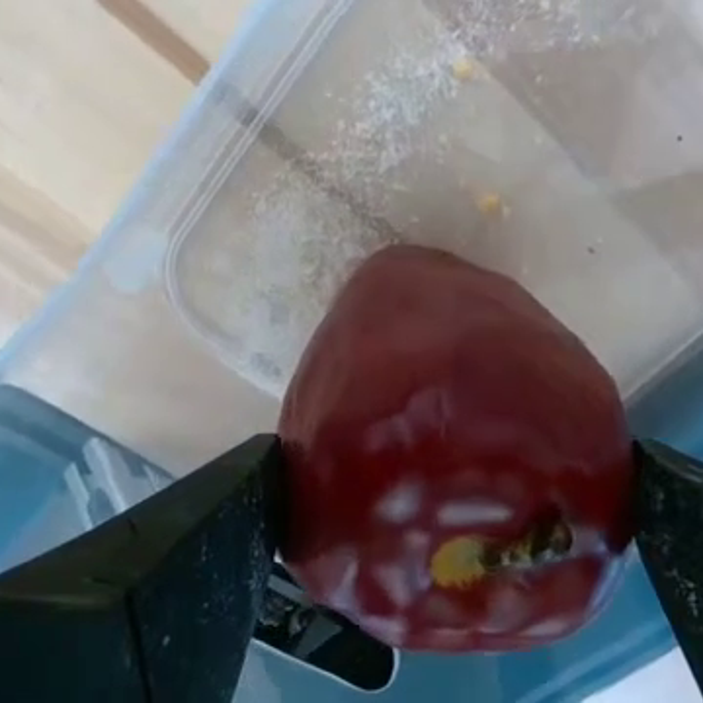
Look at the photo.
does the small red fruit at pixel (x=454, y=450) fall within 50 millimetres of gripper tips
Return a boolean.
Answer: True
